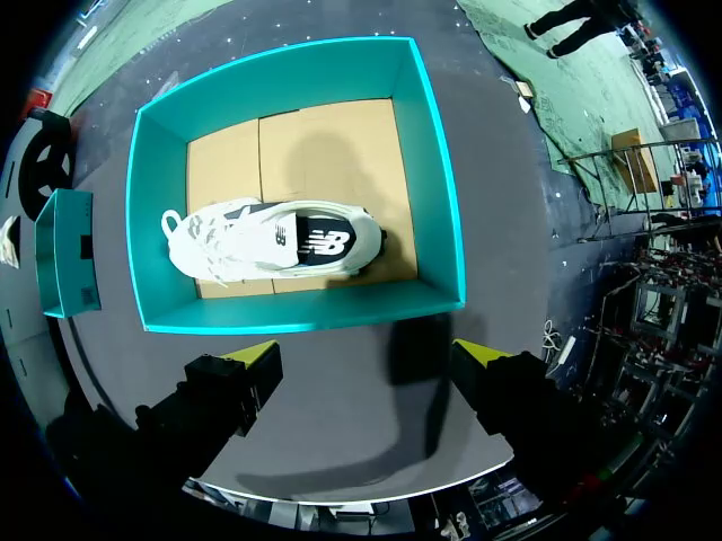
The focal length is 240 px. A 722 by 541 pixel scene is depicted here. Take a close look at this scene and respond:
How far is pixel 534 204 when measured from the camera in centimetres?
34.9

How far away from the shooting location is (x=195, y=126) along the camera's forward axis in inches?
10.31

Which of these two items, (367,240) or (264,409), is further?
(264,409)

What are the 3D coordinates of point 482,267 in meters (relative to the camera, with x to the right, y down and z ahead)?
(0.191, 0.012, 0.351)

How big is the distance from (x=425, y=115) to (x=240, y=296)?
1.105 ft

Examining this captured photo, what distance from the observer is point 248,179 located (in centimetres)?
31.4

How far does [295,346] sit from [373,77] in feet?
1.344

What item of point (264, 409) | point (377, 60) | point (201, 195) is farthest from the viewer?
point (264, 409)

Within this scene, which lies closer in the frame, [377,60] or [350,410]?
[377,60]

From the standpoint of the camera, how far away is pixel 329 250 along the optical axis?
281 mm

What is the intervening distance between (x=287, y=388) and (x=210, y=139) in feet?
1.441

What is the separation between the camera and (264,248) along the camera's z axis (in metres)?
0.235

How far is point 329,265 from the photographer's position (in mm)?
239

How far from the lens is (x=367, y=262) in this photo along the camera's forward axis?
0.244 metres

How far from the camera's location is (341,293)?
29.6cm

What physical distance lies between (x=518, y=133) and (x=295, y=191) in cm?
41.6

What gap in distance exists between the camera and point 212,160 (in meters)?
0.305

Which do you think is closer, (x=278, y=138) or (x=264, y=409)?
(x=278, y=138)

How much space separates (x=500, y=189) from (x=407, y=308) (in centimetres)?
28.2

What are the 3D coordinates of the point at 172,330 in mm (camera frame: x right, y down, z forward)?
(-213, 79, 195)

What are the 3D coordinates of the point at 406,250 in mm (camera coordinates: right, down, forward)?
(61, -13, 335)

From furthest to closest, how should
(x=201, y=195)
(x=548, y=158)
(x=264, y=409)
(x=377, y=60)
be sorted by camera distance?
(x=548, y=158)
(x=264, y=409)
(x=201, y=195)
(x=377, y=60)

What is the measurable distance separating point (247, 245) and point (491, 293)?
1.198 ft
